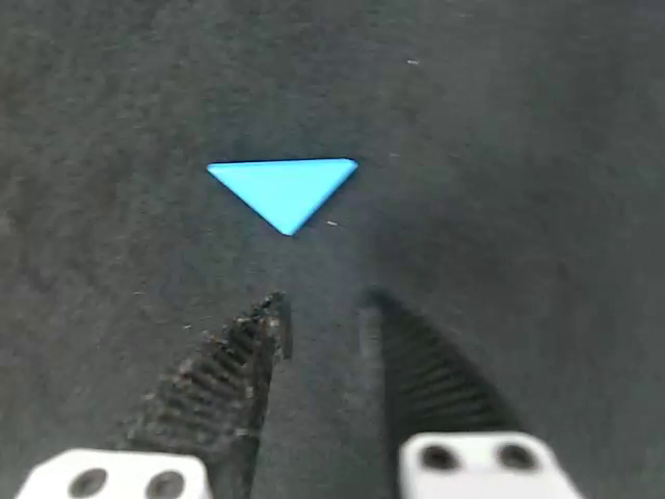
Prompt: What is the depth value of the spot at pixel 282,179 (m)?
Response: 0.162

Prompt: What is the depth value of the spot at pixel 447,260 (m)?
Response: 0.187

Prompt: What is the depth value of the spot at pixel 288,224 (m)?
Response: 0.166

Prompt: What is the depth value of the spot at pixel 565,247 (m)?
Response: 0.197

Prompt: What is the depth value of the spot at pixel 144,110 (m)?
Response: 0.158

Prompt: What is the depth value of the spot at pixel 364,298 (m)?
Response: 0.183

